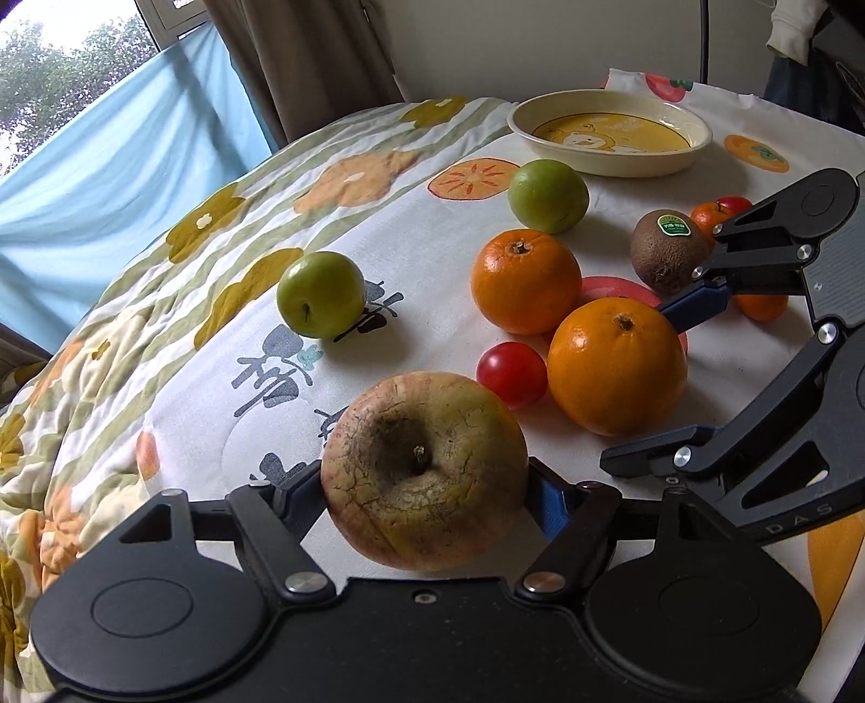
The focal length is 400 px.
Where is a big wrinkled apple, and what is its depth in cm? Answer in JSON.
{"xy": [425, 462], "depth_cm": 12.0}
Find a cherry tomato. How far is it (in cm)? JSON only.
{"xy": [512, 369], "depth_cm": 17.3}
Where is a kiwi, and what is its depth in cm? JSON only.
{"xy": [668, 245], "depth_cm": 17.9}
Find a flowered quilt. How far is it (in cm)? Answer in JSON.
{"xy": [358, 167], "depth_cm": 84.4}
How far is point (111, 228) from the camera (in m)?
1.033
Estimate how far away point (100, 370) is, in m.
0.672
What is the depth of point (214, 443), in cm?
22.6
